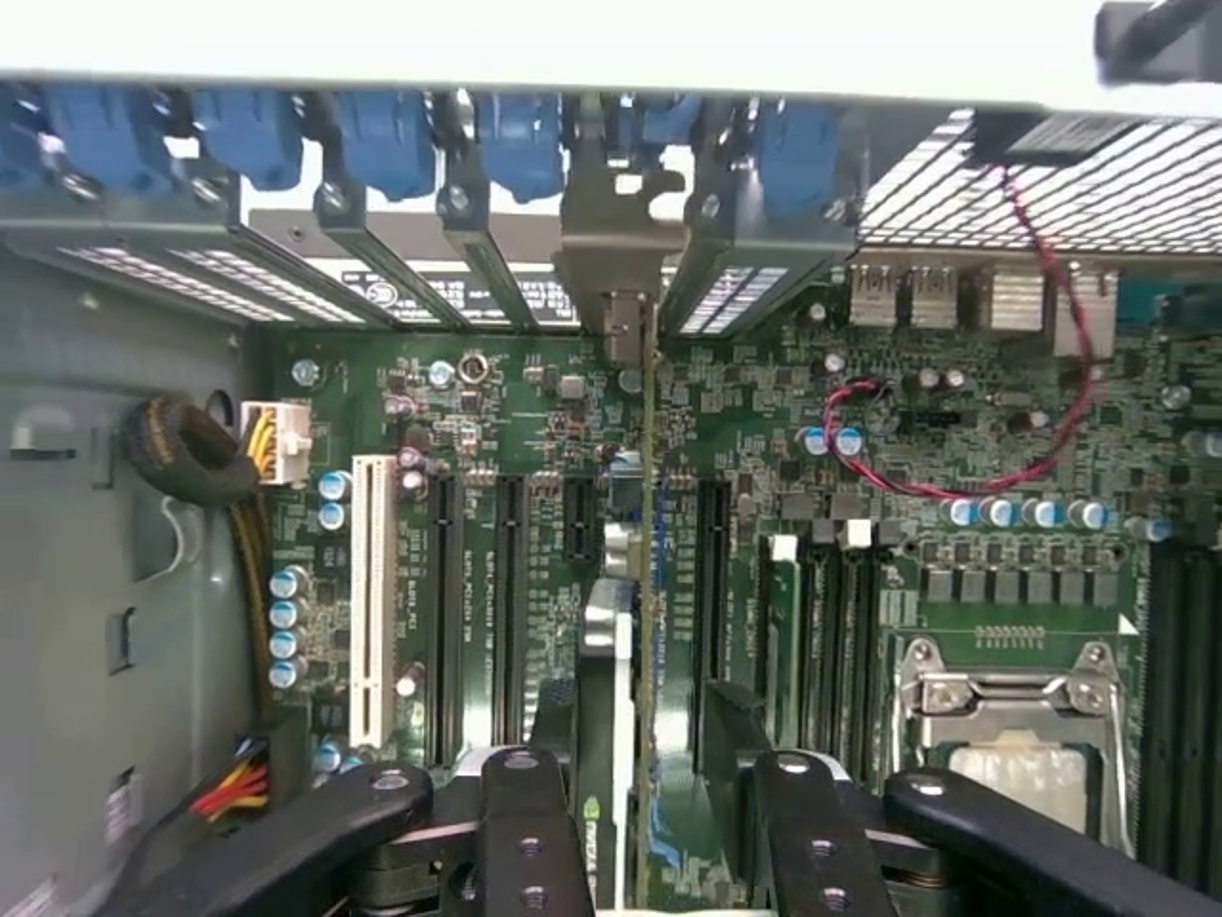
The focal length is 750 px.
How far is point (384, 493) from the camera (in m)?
0.22
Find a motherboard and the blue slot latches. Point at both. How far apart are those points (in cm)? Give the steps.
Motherboard: pixel (516, 421), depth ≈ 23.2 cm
Blue slot latches: pixel (516, 144), depth ≈ 10.8 cm
Offset across the image ≈ 3.6 cm
Depth offset = 23.2 − 10.8 = 12.4 cm
Total distance = √(offset across the image² + depth offset²) = √(3.6² + 12.4²) = 12.9 cm
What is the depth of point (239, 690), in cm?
22.7
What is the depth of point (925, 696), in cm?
23.1
